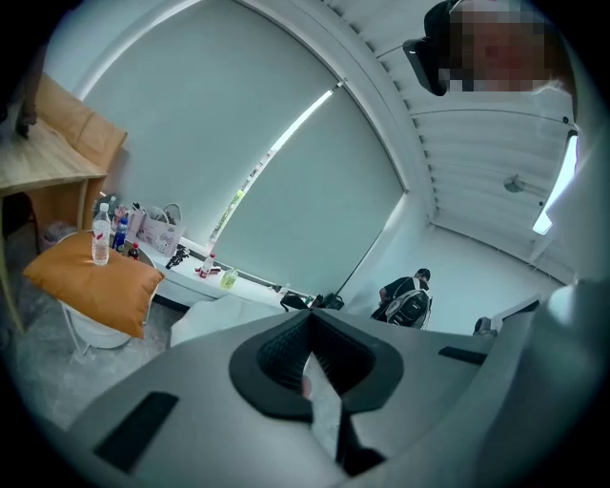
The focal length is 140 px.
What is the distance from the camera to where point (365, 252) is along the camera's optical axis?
1.909 metres

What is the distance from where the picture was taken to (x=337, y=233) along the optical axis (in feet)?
5.056

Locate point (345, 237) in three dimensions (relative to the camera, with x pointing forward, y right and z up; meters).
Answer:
(1.625, 0.444, 0.053)

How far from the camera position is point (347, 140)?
3.884ft

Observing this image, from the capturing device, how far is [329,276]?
174.1cm

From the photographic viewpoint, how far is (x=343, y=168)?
1.279 m

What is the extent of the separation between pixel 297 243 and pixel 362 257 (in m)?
1.057

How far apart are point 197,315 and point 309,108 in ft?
5.544

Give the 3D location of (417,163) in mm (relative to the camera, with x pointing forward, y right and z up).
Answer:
(1464, 1446, 1032)

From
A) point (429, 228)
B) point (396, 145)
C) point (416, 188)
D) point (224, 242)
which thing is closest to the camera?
point (224, 242)

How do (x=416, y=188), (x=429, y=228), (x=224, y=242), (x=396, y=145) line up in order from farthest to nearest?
(x=429, y=228)
(x=416, y=188)
(x=396, y=145)
(x=224, y=242)

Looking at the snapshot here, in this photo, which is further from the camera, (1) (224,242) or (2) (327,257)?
(2) (327,257)

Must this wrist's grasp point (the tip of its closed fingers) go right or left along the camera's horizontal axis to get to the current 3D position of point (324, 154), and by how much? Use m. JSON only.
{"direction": "right", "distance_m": 0.146}

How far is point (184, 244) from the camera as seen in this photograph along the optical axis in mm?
901

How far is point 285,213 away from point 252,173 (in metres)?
0.405

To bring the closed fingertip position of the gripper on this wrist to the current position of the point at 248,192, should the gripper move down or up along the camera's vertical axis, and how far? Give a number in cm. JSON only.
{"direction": "up", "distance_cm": 42.4}

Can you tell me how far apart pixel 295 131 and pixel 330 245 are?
3.724 feet

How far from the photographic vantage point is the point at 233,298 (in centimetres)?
92.1

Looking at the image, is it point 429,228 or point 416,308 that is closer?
point 416,308

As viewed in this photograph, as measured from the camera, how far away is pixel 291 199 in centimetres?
116.2

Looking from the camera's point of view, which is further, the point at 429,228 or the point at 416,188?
the point at 429,228

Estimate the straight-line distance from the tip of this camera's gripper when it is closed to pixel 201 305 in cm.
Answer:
96.2

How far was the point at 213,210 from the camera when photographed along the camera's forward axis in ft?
3.049

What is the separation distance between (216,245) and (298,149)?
3.250 feet

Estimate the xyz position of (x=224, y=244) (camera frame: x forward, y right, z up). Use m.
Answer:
(1.026, -0.638, -0.016)

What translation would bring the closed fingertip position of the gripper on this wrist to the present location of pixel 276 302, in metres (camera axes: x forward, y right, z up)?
(1.170, -0.291, -0.515)

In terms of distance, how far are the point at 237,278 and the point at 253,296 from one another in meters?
0.218
